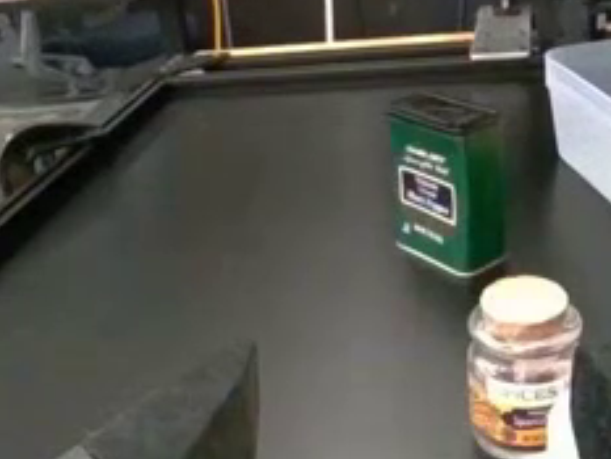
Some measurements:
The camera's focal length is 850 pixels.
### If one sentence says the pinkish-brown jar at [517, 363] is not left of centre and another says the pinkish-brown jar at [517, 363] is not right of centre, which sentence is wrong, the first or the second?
The second

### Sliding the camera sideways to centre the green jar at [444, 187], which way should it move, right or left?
Right

